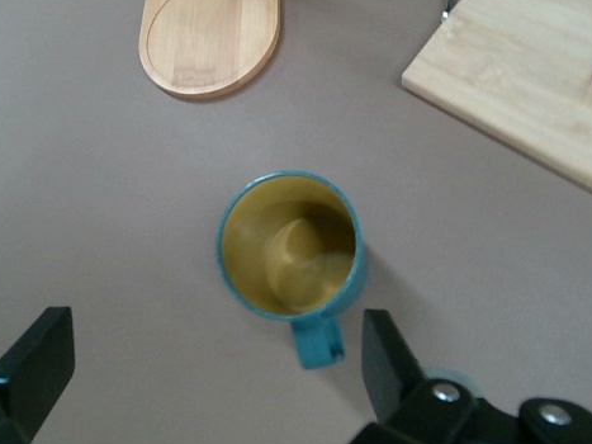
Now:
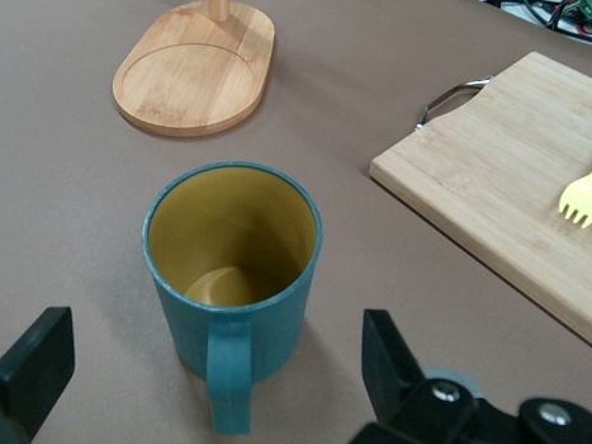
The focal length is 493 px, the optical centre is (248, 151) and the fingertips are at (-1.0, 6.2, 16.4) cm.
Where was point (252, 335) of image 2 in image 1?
[325, 321]
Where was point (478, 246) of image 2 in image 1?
[517, 143]
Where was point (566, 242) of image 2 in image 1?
out of view
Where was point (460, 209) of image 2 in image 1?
[495, 109]
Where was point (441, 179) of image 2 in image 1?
[473, 78]
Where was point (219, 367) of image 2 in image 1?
[304, 352]
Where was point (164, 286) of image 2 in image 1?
[246, 307]
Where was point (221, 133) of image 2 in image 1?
[253, 81]
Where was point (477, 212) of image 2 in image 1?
[512, 107]
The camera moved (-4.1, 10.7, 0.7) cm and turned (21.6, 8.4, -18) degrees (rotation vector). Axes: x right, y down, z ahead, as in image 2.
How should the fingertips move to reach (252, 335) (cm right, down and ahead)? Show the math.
Match in image 1: (325, 321)
Lens distortion: small
With the camera's turn undone = (325, 321) rotated by (-21.6, -8.4, 18) degrees = (158, 578)
Disparity in y = 578 - 335 = 243 px
Pixels from centre = 578 - 151 = 427 px
Depth = (focal length · move down - pixels from centre · move ahead) / disparity = (493 · 10.7 - 427 · 0.7) / 243 = (5275.1 - 298.9) / 243 = 4976.2 / 243 = 20.5 cm
Right of the camera = (x - centre x) · depth / focal length = (252 - 248) · 20.5 / 493 = 0.2 cm
Down from the camera = (y - centre y) · depth / focal length = (335 - 151) · 20.5 / 493 = 7.7 cm
From the fingertips = (right, down, depth) - fingertips = (0.2, 7.7, 20.5) - (-1.0, 6.2, 16.4) = (1.2, 1.5, 4.1) cm
If I closed now, would that point be between the fingertips? no
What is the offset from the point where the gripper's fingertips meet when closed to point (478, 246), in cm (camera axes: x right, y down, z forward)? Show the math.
Match in image 1: (517, 143)
Lens distortion: small
With the camera's turn undone = (517, 143) rotated by (-21.6, -8.4, 18) degrees = (410, 406)
Disparity in y = 406 - 246 = 160 px
Pixels from centre = 406 - 151 = 255 px
Depth = (focal length · move down - pixels from centre · move ahead) / disparity = (493 · 10.7 - 255 · 0.7) / 160 = (5275.1 - 178.5) / 160 = 5096.6 / 160 = 31.9 cm
Right of the camera = (x - centre x) · depth / focal length = (478 - 248) · 31.9 / 493 = 14.9 cm
Down from the camera = (y - centre y) · depth / focal length = (246 - 151) · 31.9 / 493 = 6.1 cm
From the fingertips = (right, down, depth) - fingertips = (14.9, 6.1, 31.9) - (-1.0, 6.2, 16.4) = (15.9, -0.1, 15.5) cm
If I closed now, would that point be between the fingertips? no
